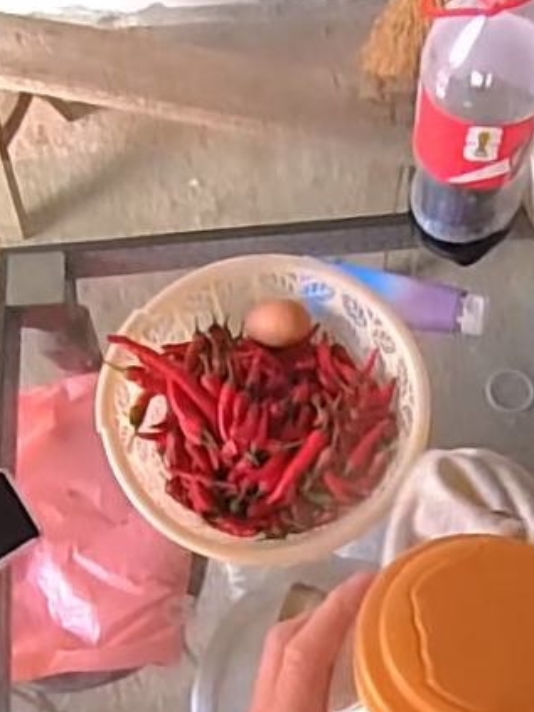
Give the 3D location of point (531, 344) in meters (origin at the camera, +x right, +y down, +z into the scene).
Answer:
(0.397, -0.016, 1.506)

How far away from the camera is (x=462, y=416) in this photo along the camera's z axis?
1.558 m

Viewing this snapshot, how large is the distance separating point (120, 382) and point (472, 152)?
33.2 centimetres

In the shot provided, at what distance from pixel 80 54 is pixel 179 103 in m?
0.163

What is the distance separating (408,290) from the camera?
0.878 meters

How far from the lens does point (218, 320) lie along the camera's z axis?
87.5 cm

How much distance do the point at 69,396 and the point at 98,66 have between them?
0.544 metres

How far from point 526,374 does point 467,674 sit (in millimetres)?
1247

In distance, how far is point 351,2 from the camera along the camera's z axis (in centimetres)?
179.5

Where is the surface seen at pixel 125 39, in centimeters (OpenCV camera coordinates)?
(-19.6, -43.6, 141.1)

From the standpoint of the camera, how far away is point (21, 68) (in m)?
1.435

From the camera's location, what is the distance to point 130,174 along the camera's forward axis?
172.4 centimetres

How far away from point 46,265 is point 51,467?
0.221 metres

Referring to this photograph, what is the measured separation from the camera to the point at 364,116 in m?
1.377

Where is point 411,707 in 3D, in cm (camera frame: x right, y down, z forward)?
(4.6, 11.2, 31.4)

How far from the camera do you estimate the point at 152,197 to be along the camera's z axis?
5.535 ft

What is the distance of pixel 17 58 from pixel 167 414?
0.798 meters

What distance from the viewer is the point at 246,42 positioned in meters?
1.851
